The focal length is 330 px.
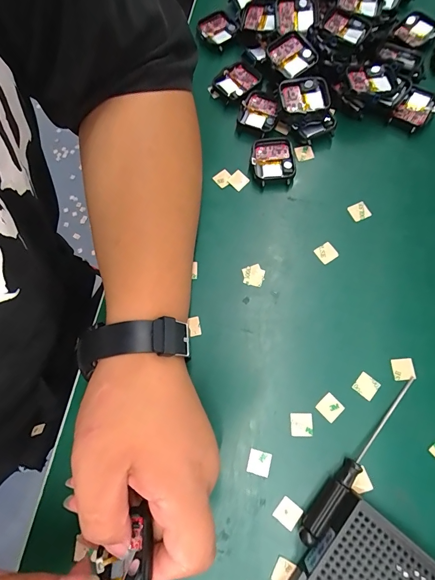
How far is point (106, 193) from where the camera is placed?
9.26 inches

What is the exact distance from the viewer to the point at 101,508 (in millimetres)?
165

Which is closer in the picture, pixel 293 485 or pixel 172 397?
pixel 172 397

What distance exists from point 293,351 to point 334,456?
0.078 metres

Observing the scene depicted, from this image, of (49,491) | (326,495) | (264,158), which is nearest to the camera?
(326,495)

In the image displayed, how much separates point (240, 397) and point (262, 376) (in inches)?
0.90

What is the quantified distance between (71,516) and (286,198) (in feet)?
0.996

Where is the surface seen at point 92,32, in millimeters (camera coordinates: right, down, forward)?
(-73, -150, 192)

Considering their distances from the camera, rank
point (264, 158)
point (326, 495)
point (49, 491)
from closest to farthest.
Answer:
point (326, 495)
point (49, 491)
point (264, 158)

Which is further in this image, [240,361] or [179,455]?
[240,361]

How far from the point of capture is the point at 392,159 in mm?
303

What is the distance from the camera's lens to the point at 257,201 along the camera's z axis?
0.300 metres

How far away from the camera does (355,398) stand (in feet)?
0.799

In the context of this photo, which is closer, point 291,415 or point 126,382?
point 126,382

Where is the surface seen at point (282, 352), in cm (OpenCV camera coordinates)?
(5.1, 4.8, 25.6)

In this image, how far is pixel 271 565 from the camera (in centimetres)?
21.7

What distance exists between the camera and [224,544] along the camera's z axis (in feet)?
0.729

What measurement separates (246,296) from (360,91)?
206 millimetres

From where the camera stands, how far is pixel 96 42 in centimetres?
19.8

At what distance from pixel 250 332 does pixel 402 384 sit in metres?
0.118

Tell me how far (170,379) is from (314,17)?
14.26 inches

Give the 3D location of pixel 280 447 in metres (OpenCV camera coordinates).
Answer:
(0.045, 0.113, 0.237)

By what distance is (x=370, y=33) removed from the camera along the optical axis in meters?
0.307
